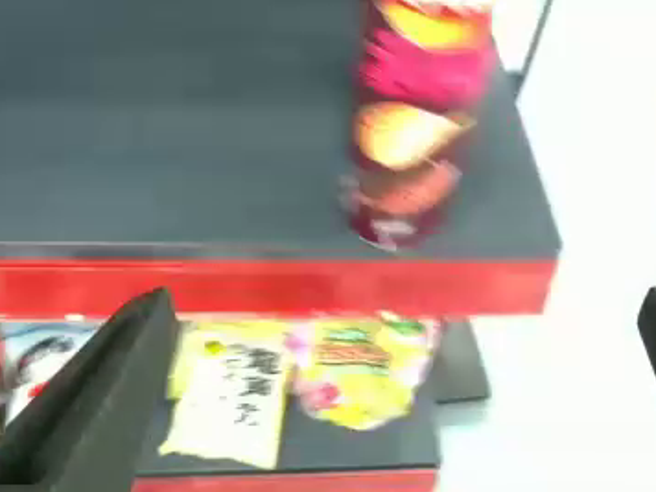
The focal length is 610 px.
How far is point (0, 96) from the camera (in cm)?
43.3
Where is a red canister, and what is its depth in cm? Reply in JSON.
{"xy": [426, 63], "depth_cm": 27.1}
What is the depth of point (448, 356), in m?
1.449
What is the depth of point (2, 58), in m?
0.458
